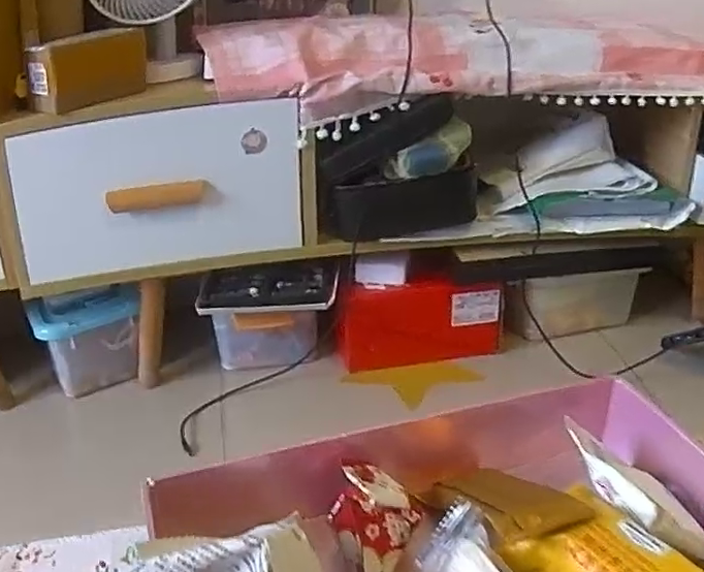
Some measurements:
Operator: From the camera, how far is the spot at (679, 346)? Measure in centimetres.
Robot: 113.4 centimetres
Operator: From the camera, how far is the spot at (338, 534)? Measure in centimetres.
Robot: 31.3 centimetres
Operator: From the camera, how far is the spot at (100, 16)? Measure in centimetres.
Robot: 98.6 centimetres
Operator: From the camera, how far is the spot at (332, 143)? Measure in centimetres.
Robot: 95.3 centimetres
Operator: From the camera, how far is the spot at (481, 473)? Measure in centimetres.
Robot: 35.0 centimetres
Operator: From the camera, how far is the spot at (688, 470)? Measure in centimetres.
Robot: 34.2 centimetres
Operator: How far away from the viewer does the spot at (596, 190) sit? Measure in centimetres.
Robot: 103.2 centimetres
